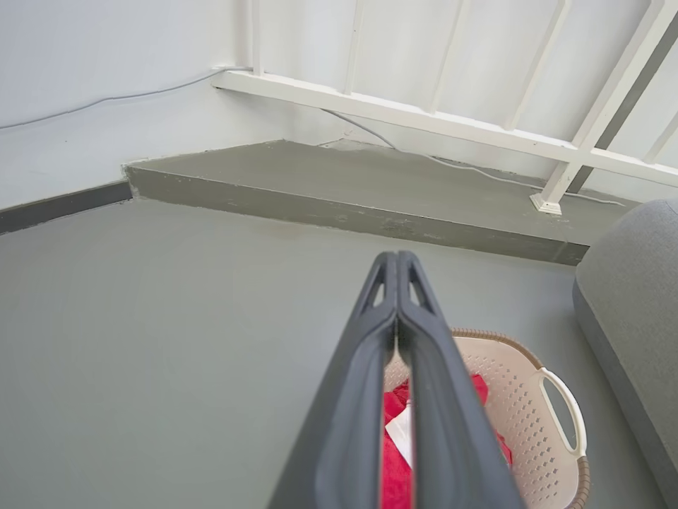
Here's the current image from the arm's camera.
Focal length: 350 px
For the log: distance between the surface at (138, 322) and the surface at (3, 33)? 44.9 cm
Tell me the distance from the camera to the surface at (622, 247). 52.9 cm
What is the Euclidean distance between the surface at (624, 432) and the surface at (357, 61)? 83.4 cm
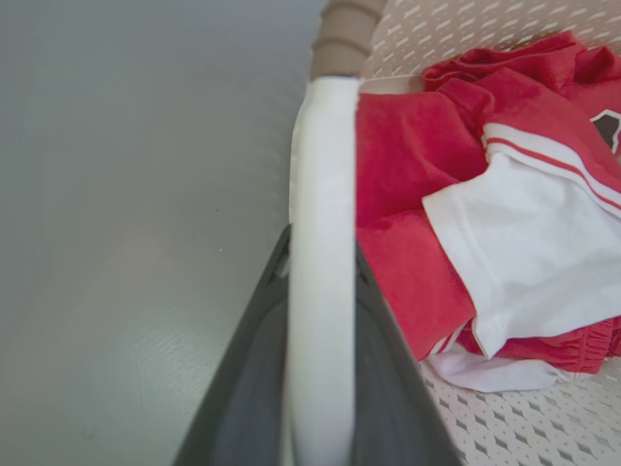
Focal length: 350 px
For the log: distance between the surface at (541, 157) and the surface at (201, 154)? 17.8 cm
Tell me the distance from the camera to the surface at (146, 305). 21.3 cm
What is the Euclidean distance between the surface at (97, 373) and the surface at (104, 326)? 3.0 cm
